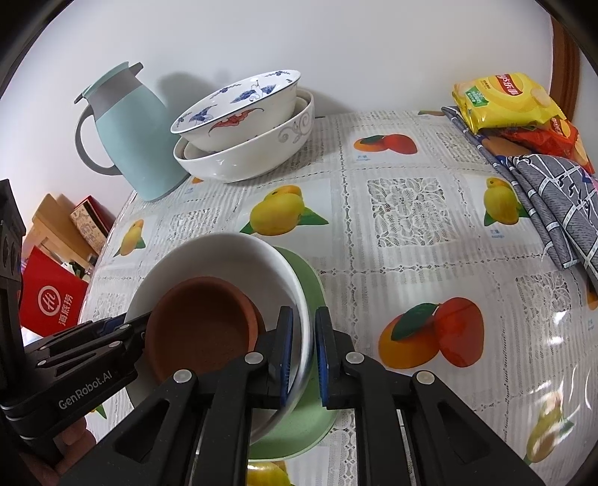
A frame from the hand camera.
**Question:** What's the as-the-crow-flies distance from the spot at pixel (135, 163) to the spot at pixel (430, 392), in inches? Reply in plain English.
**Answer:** The spot at pixel (135, 163) and the spot at pixel (430, 392) are 15.9 inches apart.

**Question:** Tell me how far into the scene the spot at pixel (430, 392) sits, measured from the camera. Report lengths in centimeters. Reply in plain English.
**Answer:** The spot at pixel (430, 392) lies at roughly 5.6 centimeters from the camera.

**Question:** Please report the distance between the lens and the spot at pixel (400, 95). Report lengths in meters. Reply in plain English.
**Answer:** The range from the camera to the spot at pixel (400, 95) is 0.302 meters.

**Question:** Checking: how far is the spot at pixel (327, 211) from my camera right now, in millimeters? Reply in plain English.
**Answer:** From the lens, the spot at pixel (327, 211) is about 215 millimeters away.

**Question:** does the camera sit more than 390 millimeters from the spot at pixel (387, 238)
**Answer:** Nope.

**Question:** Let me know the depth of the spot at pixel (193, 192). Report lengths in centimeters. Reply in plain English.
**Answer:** The range from the camera to the spot at pixel (193, 192) is 29.5 centimeters.

